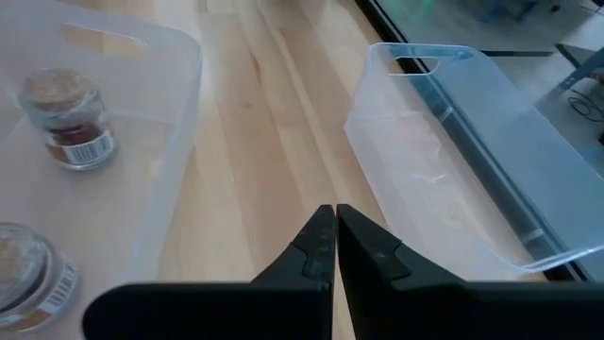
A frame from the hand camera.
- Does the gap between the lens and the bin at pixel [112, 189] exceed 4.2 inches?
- Yes.
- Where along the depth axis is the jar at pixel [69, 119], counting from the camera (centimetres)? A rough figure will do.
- 18 centimetres.
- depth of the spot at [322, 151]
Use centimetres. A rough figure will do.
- 28 centimetres.
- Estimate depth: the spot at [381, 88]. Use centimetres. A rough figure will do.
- 30 centimetres.
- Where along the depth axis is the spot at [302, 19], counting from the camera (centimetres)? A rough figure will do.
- 40 centimetres.
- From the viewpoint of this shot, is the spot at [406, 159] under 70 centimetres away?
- Yes.
